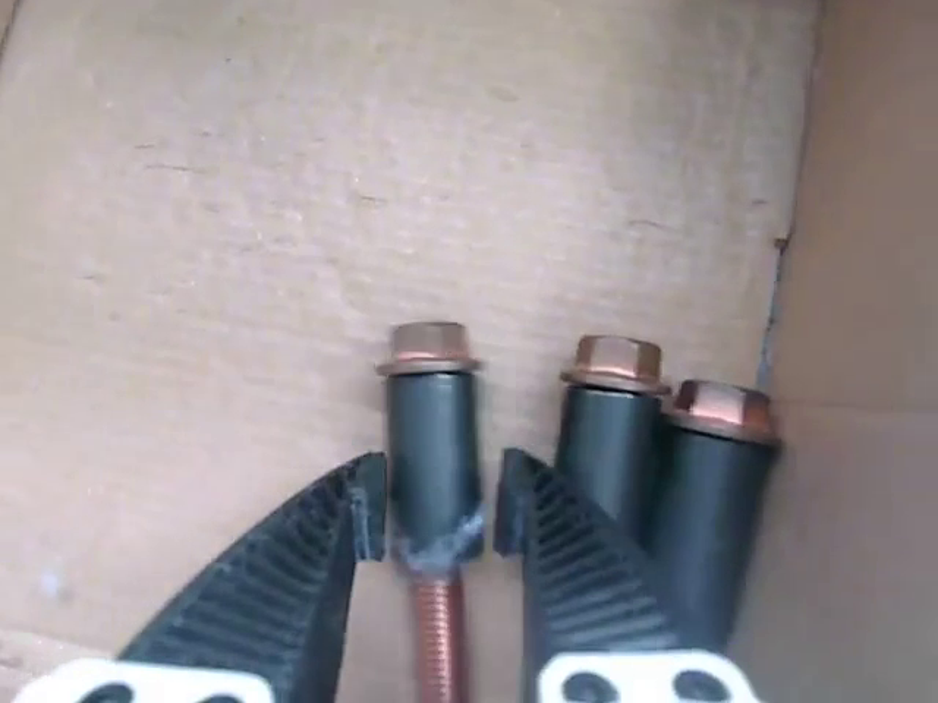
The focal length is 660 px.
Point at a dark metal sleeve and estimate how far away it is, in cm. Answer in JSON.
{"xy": [431, 406], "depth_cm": 13.5}
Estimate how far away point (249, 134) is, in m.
0.160
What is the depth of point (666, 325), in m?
0.147
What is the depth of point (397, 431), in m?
0.138
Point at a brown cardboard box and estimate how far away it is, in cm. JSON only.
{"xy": [245, 183], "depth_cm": 15.9}
